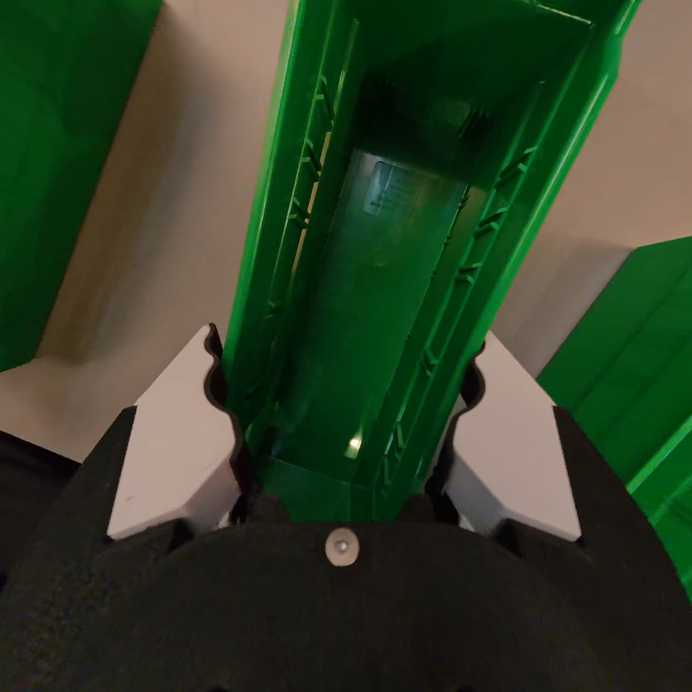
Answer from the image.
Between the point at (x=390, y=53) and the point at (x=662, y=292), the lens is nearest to the point at (x=390, y=53).
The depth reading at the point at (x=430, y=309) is 6.6 in.
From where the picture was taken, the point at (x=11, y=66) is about 4.9 in away.
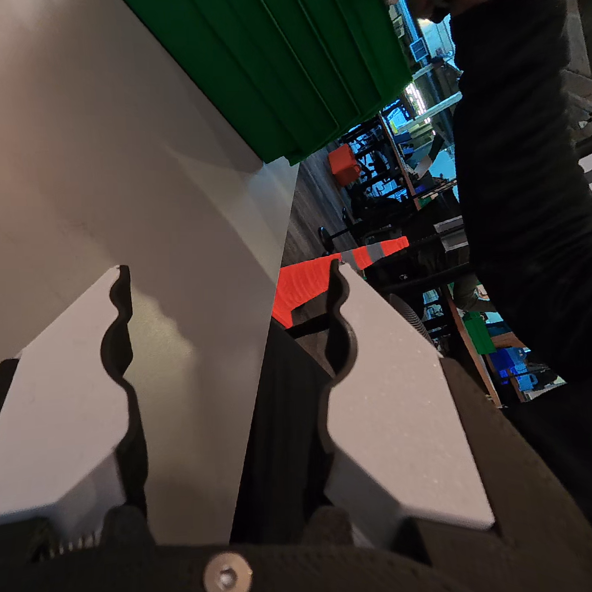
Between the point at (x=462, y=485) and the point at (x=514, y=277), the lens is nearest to the point at (x=462, y=485).
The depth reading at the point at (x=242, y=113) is 18.1 in.
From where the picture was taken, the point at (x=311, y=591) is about 1.9 in away.
